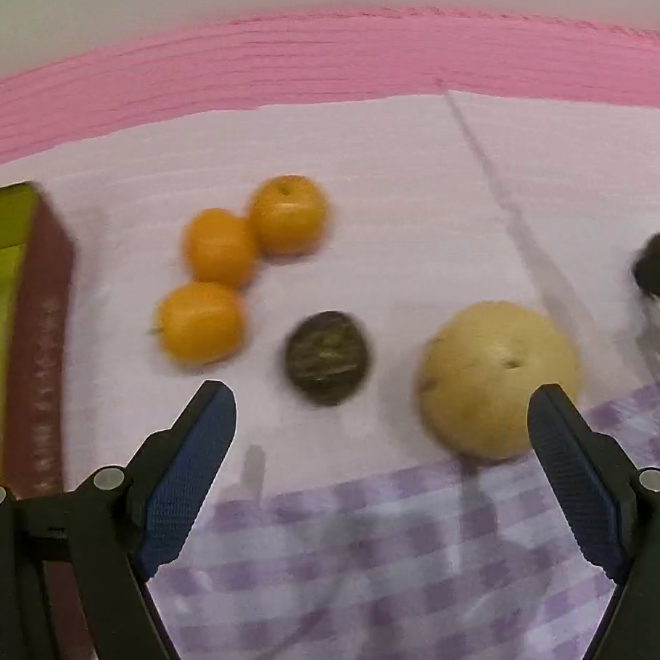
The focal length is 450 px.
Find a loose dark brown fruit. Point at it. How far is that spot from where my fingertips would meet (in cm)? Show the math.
Where the fingertips would meet: pixel (377, 380), depth: about 13.1 cm
Loose dark brown fruit: pixel (327, 356), depth: about 17.7 cm
Ahead = object depth - fingertip depth = 17.7 - 13.1 = 4.6 cm
Right of the fingertips: about -2.0 cm
Down from the fingertips: about 0.2 cm
Total distance = sqrt(ahead^2 + right^2 + down^2) = sqrt(4.6^2 + (-2.0)^2 + 0.2^2) = 5.0 cm
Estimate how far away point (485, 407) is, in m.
0.153
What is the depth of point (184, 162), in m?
0.257
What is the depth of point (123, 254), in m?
0.216
